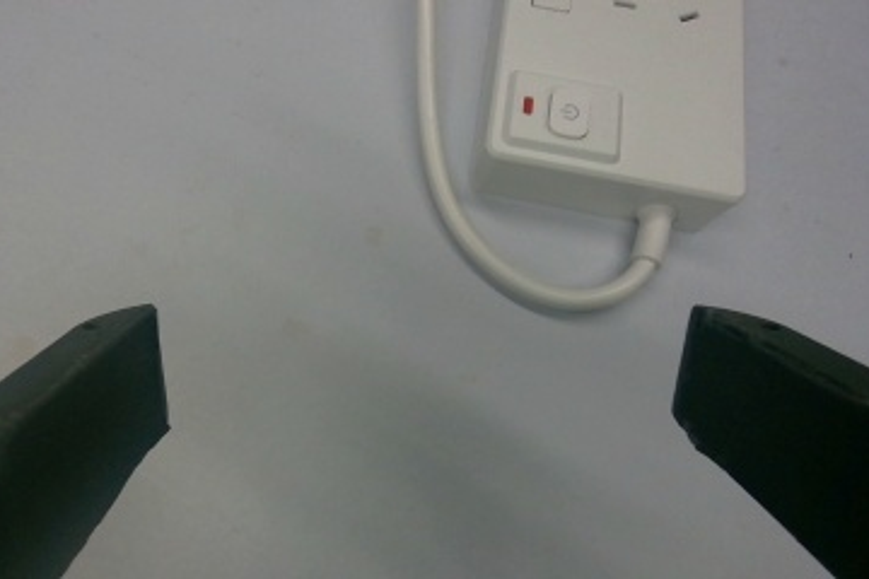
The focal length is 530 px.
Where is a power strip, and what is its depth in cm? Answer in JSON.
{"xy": [611, 133], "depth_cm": 16.8}
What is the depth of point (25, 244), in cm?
17.8
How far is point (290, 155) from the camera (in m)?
0.191
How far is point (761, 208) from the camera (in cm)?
19.2
